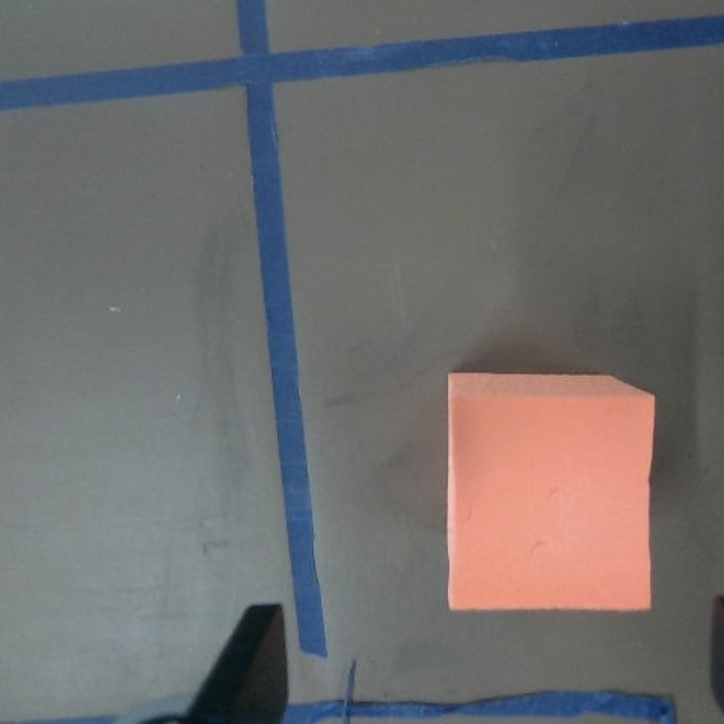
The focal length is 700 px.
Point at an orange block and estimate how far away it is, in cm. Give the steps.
Position in the image: (548, 527)
Opposite edges: (449, 490), (648, 492)
Apparent size = √((648 - 449)² + (492 - 490)²) = 199 px
True size ≈ 5.7 cm
Depth = focal length × true size / apparent size = 700 × 5.7 / 199 = 20.1 cm
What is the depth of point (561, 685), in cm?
26.6
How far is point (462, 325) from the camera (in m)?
0.25
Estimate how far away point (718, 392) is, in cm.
25.2
